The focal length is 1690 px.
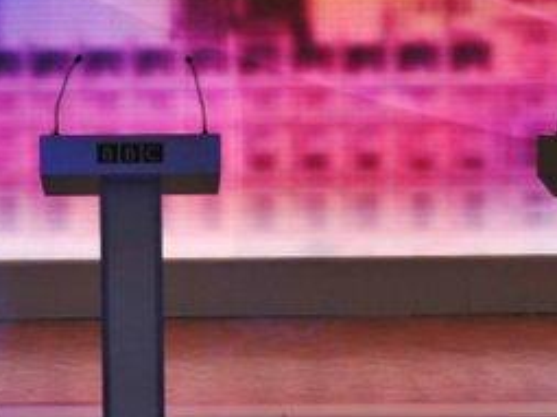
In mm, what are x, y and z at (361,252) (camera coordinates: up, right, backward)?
(-228, 430, -8878)

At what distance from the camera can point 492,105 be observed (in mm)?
8881

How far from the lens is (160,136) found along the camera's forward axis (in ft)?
14.8

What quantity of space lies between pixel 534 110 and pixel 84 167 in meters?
4.83

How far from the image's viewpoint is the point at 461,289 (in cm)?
881

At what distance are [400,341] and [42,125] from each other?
2.16m

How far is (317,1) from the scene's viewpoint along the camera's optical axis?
28.9 ft

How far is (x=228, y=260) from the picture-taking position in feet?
28.6

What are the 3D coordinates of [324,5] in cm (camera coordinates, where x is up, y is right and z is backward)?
(104, 23, -881)

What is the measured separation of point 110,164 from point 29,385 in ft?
8.55

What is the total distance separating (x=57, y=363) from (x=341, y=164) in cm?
214

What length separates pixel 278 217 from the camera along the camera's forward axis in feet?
28.9

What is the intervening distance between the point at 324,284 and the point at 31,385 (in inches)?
90.5

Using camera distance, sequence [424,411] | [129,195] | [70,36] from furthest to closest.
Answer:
[70,36]
[424,411]
[129,195]

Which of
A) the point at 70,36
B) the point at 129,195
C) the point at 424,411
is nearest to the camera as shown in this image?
the point at 129,195

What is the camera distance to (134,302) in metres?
4.59

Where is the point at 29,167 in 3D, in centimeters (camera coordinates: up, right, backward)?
(22, -128, -868)

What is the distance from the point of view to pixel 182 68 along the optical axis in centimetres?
872

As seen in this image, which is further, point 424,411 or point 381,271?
point 381,271

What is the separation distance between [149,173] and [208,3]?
14.2 feet

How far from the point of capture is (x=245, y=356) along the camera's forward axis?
7.61m

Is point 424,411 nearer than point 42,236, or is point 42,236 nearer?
point 424,411
